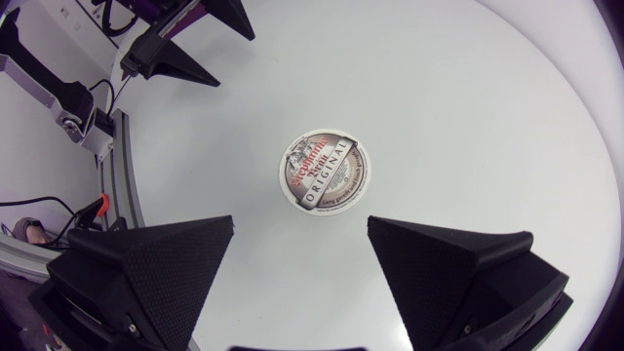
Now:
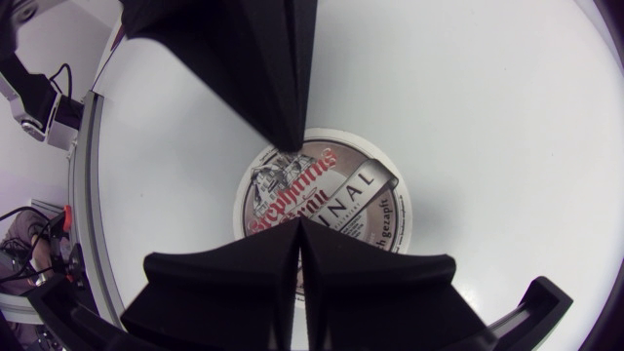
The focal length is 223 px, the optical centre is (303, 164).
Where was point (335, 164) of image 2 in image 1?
[327, 142]
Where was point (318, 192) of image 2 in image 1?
[322, 156]
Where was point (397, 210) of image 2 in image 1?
[360, 154]
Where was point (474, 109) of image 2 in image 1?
[393, 110]
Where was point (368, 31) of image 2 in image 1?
[338, 80]
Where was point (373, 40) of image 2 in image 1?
[341, 84]
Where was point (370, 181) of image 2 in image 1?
[344, 146]
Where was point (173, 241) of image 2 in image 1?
[232, 199]
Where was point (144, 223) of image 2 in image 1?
[204, 196]
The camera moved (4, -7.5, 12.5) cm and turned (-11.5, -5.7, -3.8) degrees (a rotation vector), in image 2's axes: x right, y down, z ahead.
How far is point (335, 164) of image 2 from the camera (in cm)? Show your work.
Same point in image 1: (327, 142)
Lens distortion: small
Without the rotation = (327, 142) rotated by (11.5, 5.7, 3.8) degrees = (354, 97)
Parallax in y = 97 - 164 = -67 px
Pixels from centre = 97 - 164 = -67 px
Depth = (focal length * move down - pixels from centre * move ahead) / parallax = (223 * (-7.5) - (-67) * 12.5) / (-67) = (-1672.5 - (-837.5)) / (-67) = -835 / (-67) = 12.5 cm
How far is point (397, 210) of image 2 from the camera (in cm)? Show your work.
Same point in image 1: (360, 154)
Lens distortion: too large to triangulate
Depth ≈ 10.4 cm
